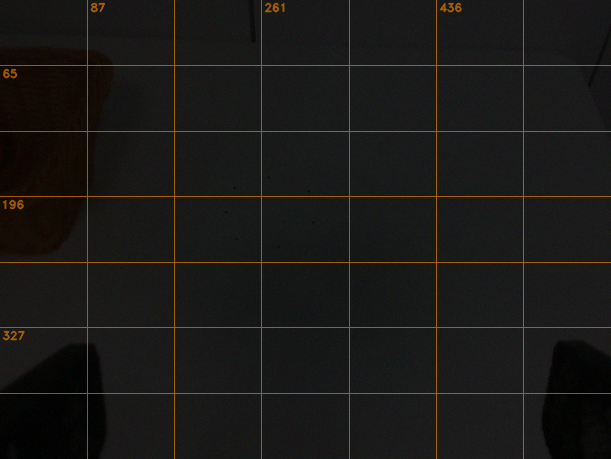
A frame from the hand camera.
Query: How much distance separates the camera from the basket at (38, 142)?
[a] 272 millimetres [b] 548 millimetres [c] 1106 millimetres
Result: b
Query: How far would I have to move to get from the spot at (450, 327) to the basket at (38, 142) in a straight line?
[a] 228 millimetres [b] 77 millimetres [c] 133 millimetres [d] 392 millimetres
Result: d
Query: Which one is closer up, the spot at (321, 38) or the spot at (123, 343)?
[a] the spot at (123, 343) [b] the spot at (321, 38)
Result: a
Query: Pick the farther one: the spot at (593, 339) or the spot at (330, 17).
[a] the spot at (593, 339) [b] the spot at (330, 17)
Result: b
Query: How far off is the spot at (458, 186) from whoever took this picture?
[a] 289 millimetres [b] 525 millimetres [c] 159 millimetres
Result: b
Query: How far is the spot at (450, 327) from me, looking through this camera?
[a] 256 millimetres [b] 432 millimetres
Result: b
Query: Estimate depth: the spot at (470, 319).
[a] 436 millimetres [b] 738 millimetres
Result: a
